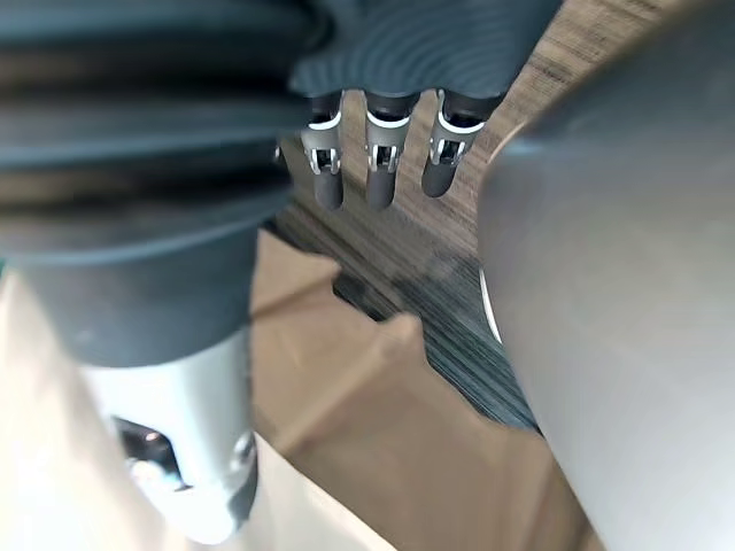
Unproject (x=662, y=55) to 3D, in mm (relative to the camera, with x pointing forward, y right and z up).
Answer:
(104, 94, 72)

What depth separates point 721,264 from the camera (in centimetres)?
8.6

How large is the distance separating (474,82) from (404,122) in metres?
0.060

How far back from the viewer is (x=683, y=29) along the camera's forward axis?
0.100 metres

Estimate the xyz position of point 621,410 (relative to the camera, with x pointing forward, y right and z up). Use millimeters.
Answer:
(109, 83, -38)

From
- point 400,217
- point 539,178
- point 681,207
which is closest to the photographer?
point 681,207

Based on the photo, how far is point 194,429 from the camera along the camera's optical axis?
73 mm

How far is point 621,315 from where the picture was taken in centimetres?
10.8

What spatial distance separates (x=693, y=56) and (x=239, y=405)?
15.4cm

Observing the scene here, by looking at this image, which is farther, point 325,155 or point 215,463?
point 325,155

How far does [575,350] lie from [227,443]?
0.374 feet

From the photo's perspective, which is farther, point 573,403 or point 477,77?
point 573,403

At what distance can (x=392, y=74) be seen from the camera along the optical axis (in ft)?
0.231

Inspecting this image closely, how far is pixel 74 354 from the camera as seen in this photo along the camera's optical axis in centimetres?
6.3

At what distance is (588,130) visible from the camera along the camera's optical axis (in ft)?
0.387

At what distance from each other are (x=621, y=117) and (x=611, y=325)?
0.066m

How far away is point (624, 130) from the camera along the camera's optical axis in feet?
0.358

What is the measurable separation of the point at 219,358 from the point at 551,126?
141 mm

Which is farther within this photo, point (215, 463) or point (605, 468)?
point (605, 468)

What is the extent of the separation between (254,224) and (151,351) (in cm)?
2.9

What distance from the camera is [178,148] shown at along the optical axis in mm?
50

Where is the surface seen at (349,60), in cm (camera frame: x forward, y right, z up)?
(6.4, -0.2, 4.2)

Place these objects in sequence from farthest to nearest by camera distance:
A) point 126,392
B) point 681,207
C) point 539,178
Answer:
point 539,178, point 681,207, point 126,392
